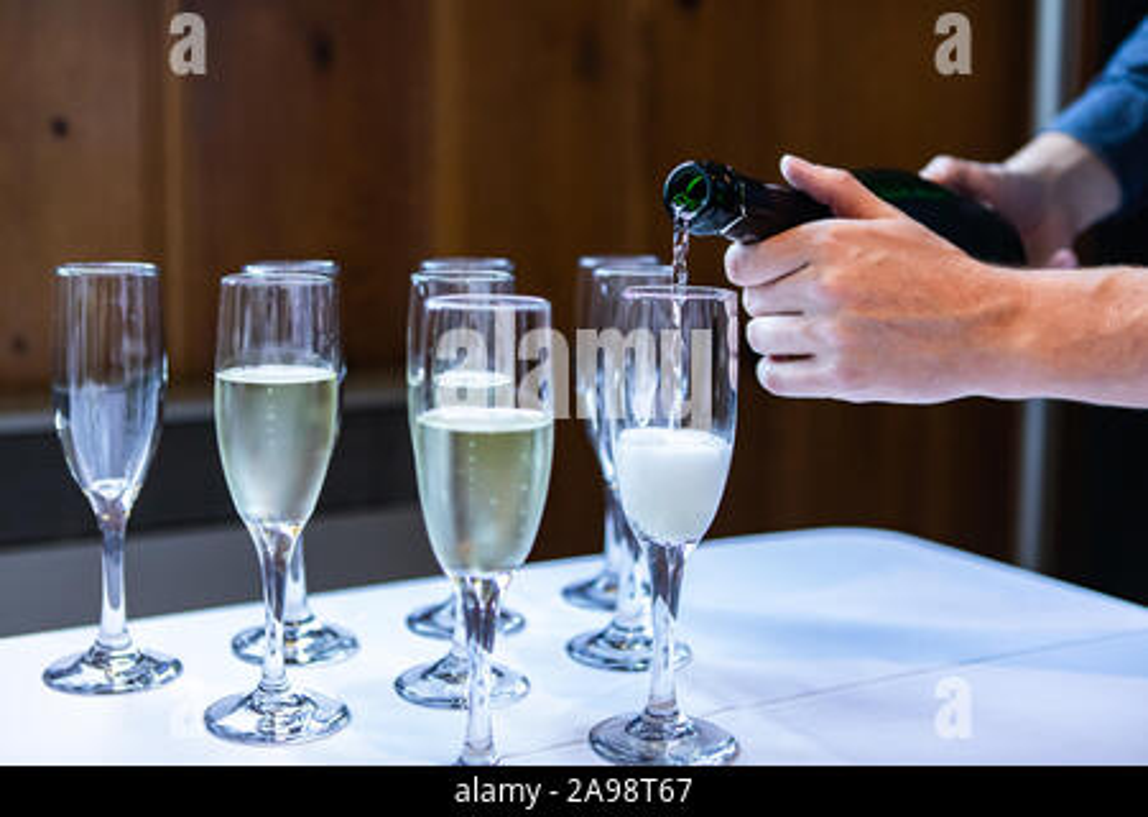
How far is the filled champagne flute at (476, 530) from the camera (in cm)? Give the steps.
Endpoints: (482, 295), (482, 765)
True size: about 27.3 cm
Size in the image = 765 - 295 = 470 px
Focal length: about 1350 px
Distance from the camera = focal length * true size / size in the image = 1350 * 27.3 / 470 = 78.4 cm
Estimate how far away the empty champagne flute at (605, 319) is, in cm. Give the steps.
Endpoints: (630, 267), (607, 670)
True size: about 35.3 cm
Size in the image = sqrt((630 - 607)^2 + (670 - 267)^2) = 404 px
Distance from the camera = focal length * true size / size in the image = 1350 * 35.3 / 404 = 118.0 cm
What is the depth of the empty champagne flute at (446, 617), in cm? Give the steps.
Endpoints: (463, 257), (460, 706)
True size: about 34.0 cm
Size in the image = sqrt((463 - 460)^2 + (706 - 257)^2) = 449 px
Distance from the camera = focal length * true size / size in the image = 1350 * 34.0 / 449 = 102.2 cm
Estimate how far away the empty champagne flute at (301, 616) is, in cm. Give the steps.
Endpoints: (296, 259), (296, 665)
True size: about 33.6 cm
Size in the image = 665 - 259 = 406 px
Distance from the camera = focal length * true size / size in the image = 1350 * 33.6 / 406 = 111.7 cm
